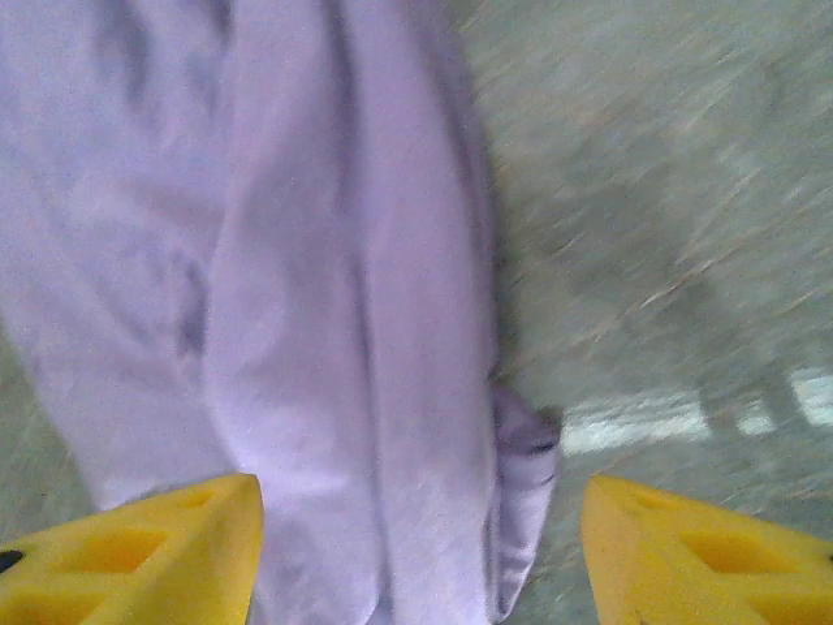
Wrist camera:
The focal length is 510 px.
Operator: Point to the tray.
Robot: not in the image
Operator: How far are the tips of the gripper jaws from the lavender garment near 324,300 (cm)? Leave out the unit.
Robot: 10.6
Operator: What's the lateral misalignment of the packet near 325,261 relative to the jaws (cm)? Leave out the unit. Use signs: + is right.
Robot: not found
